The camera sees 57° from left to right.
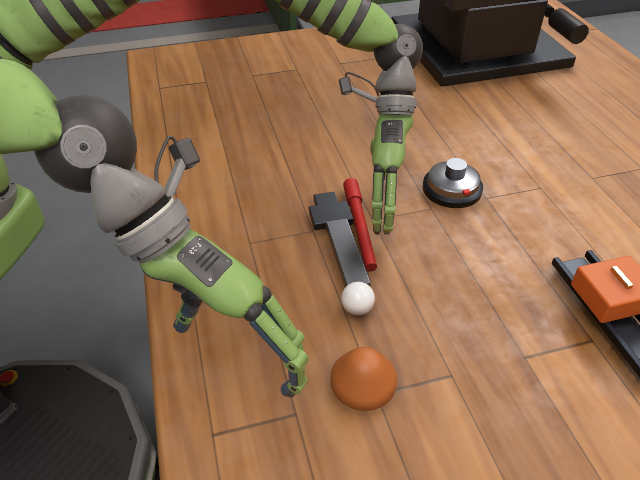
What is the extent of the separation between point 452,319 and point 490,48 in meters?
0.783

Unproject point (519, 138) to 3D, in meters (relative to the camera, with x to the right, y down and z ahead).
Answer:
(0.413, -0.210, 1.224)

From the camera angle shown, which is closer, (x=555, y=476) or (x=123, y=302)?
(x=555, y=476)

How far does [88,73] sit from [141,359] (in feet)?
6.449

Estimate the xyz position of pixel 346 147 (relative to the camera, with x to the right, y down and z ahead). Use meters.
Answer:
(0.054, -0.188, 1.204)

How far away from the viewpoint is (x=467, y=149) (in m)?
1.197

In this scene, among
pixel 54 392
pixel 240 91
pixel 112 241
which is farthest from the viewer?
pixel 112 241

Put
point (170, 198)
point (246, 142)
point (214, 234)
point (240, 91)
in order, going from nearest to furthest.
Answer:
point (170, 198), point (214, 234), point (246, 142), point (240, 91)

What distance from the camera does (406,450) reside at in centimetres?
73.6

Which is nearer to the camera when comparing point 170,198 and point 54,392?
point 170,198

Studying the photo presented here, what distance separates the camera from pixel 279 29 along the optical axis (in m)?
3.539

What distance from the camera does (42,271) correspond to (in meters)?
2.138

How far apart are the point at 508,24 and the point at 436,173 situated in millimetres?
508

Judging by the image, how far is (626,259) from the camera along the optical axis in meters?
0.874

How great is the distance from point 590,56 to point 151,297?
4.017ft

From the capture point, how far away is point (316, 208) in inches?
41.07

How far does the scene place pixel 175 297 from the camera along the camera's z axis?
3.010ft

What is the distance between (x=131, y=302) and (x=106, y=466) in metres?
0.767

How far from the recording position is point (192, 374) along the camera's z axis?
0.817 meters

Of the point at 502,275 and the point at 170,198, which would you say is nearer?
the point at 170,198

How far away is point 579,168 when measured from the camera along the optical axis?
1.149 meters

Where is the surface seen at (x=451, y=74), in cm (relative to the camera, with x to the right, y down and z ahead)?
(30.2, -38.0, 136.0)

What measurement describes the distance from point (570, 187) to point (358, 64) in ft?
2.006
